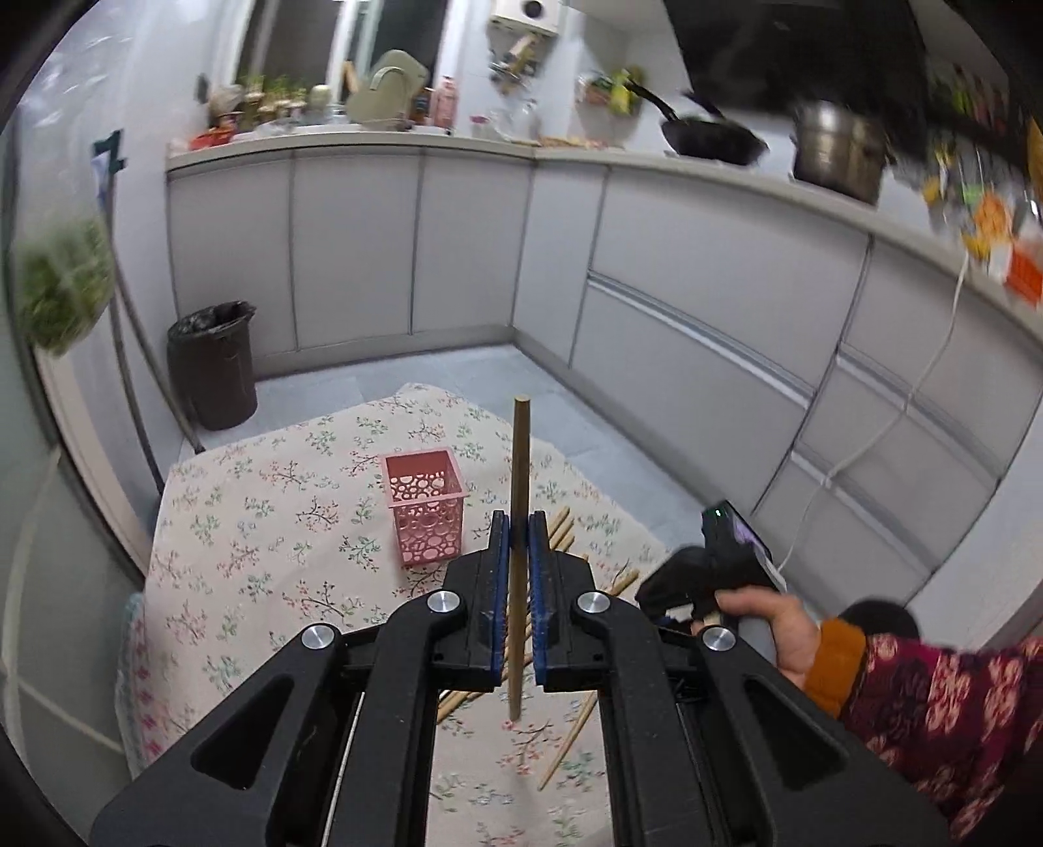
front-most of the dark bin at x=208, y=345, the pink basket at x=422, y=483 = pink basket
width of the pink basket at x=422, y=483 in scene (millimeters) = 70
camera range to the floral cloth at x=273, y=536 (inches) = 15.4
